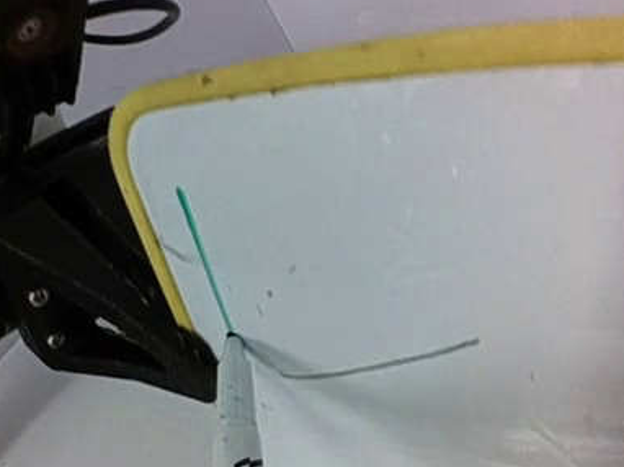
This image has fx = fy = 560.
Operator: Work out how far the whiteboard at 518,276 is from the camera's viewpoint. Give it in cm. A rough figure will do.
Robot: 8 centimeters
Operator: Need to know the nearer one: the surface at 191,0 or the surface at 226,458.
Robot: The surface at 226,458
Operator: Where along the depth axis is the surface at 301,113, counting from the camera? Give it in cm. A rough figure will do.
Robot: 9 centimeters
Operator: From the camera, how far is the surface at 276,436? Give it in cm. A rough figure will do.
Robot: 15 centimeters
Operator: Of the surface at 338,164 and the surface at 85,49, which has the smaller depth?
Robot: The surface at 338,164
